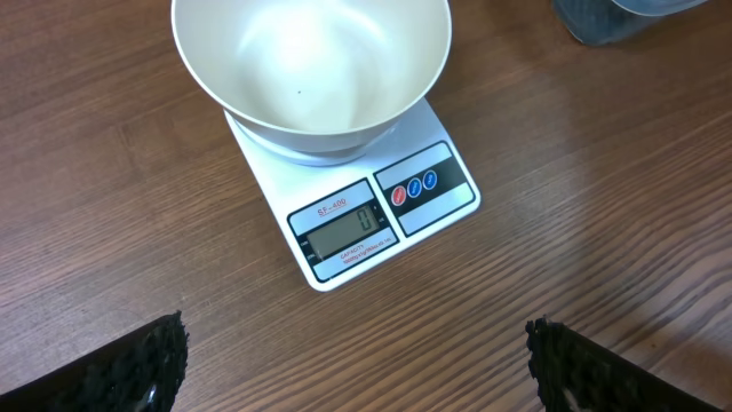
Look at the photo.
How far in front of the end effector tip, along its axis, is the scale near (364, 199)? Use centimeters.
18.3 cm.
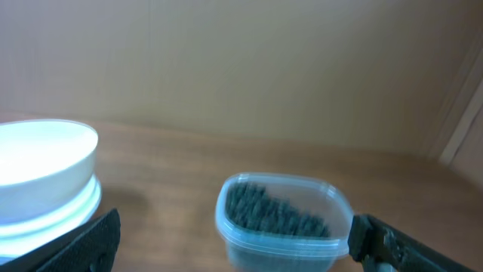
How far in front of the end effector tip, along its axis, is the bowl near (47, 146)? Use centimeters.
25.1 cm.
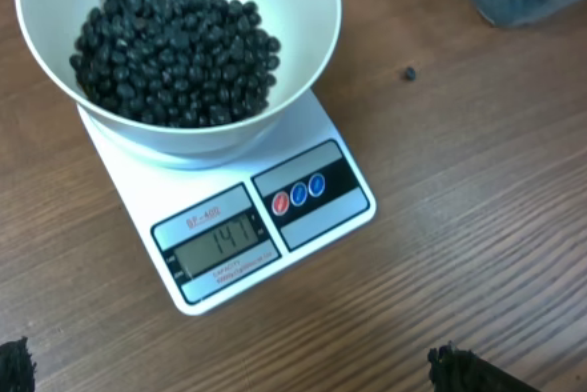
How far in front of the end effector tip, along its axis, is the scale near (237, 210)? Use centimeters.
18.2 cm.
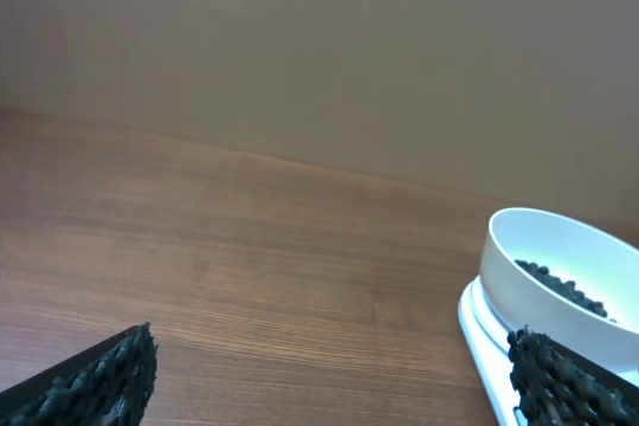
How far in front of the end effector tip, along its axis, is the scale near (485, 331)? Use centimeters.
18.0 cm.
